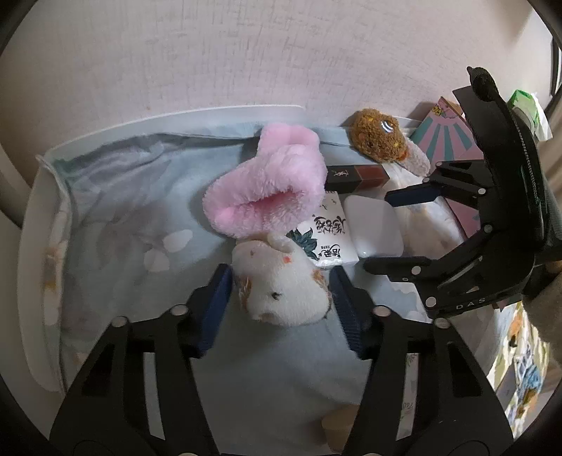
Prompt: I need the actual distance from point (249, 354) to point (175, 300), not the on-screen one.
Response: 6.1 centimetres.

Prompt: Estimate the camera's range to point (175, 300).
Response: 12.5 centimetres.

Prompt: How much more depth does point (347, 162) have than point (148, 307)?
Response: 11.5 centimetres.

